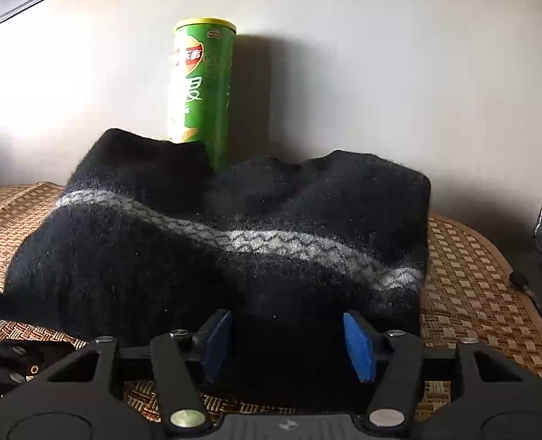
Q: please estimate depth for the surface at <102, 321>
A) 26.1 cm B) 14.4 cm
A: B
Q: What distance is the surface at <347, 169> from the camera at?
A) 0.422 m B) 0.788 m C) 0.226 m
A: C
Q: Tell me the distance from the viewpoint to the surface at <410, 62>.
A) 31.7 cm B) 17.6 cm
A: A
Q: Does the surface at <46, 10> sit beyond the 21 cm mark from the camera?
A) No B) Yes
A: B
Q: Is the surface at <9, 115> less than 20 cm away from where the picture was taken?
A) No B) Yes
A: A
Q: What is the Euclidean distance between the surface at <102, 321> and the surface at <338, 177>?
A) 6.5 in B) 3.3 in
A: A
